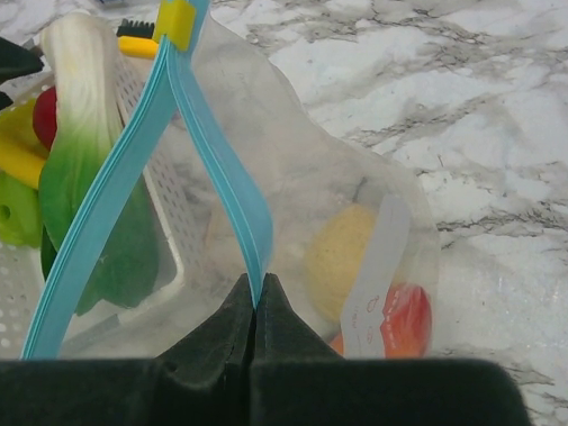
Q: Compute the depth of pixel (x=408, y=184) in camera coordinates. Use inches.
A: 14.6
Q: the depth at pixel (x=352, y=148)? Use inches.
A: 15.5
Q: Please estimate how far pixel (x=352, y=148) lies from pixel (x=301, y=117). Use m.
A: 0.058
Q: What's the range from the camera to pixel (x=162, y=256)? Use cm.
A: 32.7
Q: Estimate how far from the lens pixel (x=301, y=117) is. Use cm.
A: 41.4
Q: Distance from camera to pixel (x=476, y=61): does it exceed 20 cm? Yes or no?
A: Yes.
